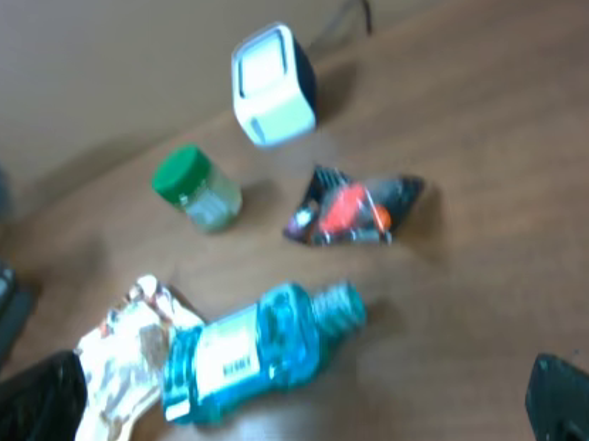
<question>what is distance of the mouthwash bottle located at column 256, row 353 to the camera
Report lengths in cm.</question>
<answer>32.9 cm</answer>
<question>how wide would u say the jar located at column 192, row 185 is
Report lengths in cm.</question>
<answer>5.7 cm</answer>
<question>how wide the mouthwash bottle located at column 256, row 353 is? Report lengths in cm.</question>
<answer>6.6 cm</answer>
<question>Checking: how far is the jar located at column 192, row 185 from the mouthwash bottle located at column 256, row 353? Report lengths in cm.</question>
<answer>21.2 cm</answer>
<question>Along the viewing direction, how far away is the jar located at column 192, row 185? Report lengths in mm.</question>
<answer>478 mm</answer>
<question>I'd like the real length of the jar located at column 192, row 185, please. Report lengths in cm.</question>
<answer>10.0 cm</answer>
